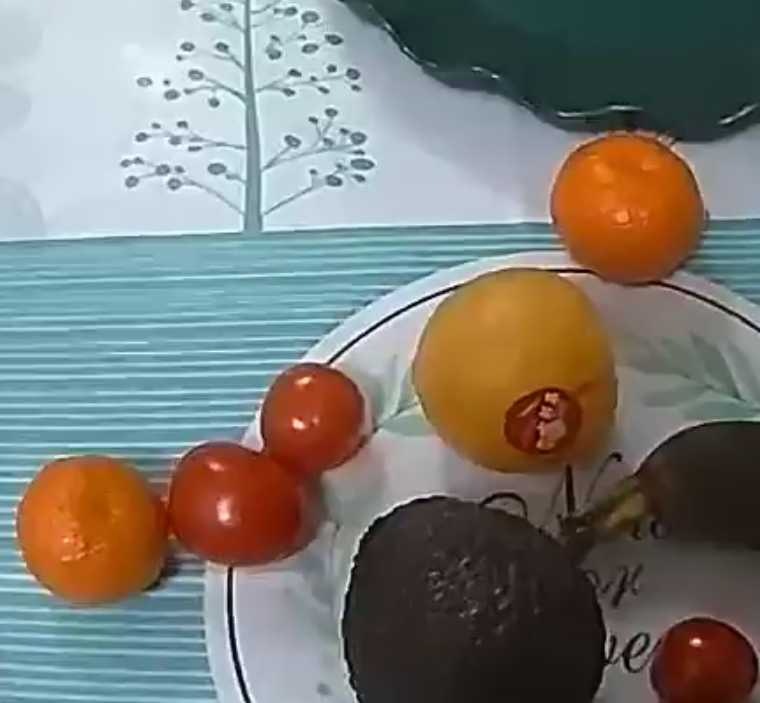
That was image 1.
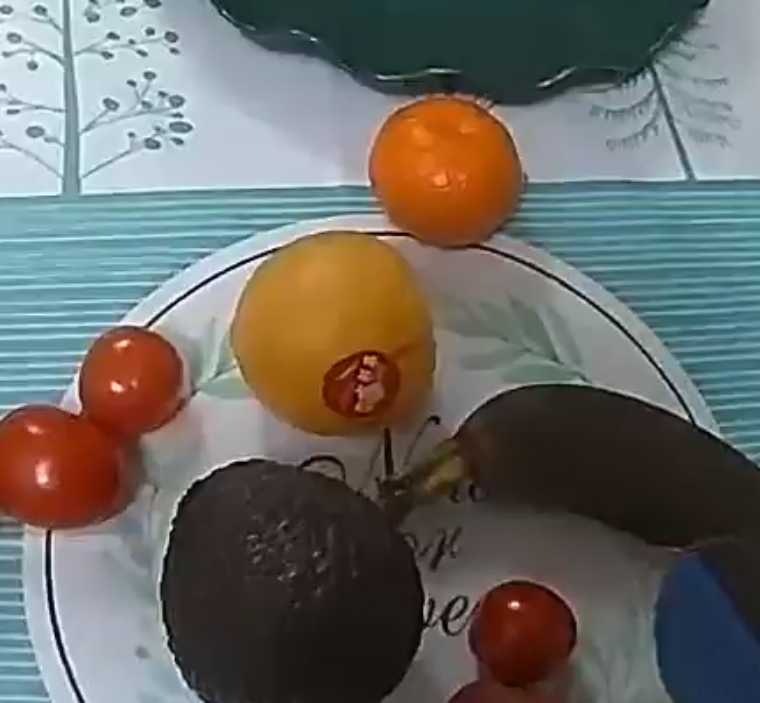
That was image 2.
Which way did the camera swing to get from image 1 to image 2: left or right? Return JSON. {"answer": "right"}
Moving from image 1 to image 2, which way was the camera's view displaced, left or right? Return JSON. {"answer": "right"}
